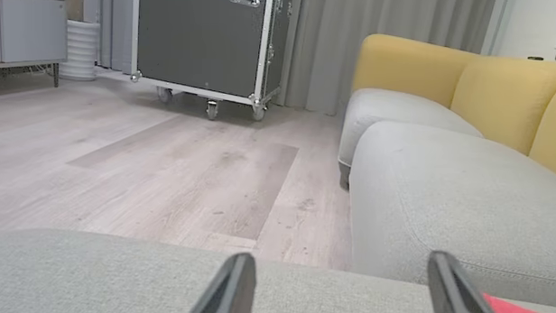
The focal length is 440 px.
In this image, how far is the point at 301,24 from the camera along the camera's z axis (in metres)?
3.521

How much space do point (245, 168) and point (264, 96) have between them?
0.891 m

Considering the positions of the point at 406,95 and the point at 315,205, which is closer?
the point at 315,205

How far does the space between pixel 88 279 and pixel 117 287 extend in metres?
0.026

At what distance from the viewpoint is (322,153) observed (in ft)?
7.730

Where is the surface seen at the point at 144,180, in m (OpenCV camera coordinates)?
(-0.441, 0.087, 1.551)

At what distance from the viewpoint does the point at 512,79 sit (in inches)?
71.07

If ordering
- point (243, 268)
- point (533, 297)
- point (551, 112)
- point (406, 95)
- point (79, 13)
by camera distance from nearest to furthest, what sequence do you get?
1. point (243, 268)
2. point (533, 297)
3. point (551, 112)
4. point (406, 95)
5. point (79, 13)

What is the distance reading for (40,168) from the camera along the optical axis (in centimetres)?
151.6

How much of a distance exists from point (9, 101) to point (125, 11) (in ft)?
4.953

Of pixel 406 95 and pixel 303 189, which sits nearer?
pixel 303 189

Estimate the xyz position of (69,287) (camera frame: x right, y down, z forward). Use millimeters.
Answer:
(-146, 92, 317)

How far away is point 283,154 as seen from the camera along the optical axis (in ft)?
7.155

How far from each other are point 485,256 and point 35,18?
2.552 m

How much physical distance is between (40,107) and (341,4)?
2.179m

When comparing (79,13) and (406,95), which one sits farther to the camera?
(79,13)

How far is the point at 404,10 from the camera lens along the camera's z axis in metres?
3.401

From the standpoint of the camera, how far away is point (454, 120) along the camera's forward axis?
1.945 meters

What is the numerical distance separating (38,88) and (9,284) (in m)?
2.639

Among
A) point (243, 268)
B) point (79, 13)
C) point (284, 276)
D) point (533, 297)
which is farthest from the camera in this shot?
point (79, 13)

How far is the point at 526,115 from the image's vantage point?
156.1cm

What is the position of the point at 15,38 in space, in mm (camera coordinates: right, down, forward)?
(-1240, -550, 2365)

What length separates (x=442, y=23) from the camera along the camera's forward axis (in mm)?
3388
